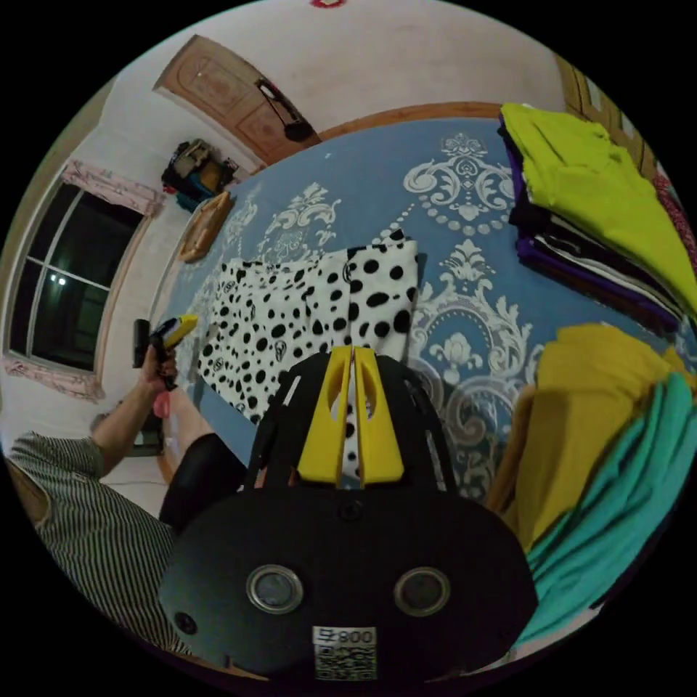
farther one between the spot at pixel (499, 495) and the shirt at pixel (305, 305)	shirt at pixel (305, 305)
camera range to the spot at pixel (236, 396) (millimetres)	396
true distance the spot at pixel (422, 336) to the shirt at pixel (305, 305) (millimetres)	195
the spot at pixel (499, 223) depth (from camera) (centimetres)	21.8
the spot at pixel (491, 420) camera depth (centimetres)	19.5
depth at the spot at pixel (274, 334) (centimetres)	37.2
